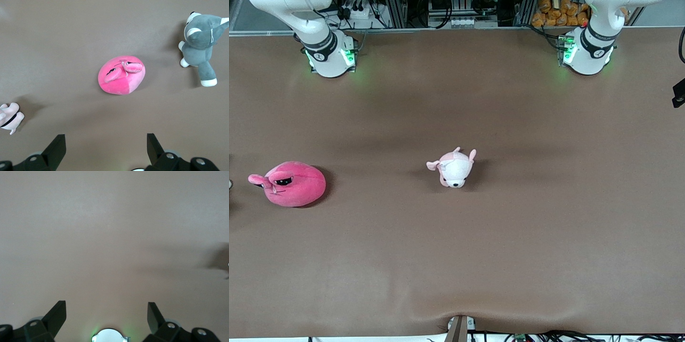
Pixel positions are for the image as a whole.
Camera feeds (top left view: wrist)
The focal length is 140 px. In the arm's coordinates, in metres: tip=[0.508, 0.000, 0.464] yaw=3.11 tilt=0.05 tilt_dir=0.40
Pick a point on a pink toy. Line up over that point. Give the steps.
Pink toy: pixel (121, 76)
Spot straight below the gripper: (116, 89)
Error right in the image ≈ 0.020 m
Error up in the image ≈ 0.049 m
Image right, in the arm's axes = (cos(yaw), sin(yaw)) = (cos(3.11), sin(3.11)) = (-1.000, 0.032)
Image up, in the arm's axes = (-sin(yaw), cos(yaw)) = (-0.032, -1.000)
Move = error right × image right + error up × image up = 0.020 × (-1.000, 0.032) + 0.049 × (-0.032, -1.000) = (-0.022, -0.048) m
New position = tip + move = (0.508, 0.000) + (-0.022, -0.048) = (0.486, -0.048) m
Length of the move = √((-0.022)² + (-0.048)²) = 0.053 m
Lined up before the move (within 0.02 m)? 0.053 ≥ 0.02, so no
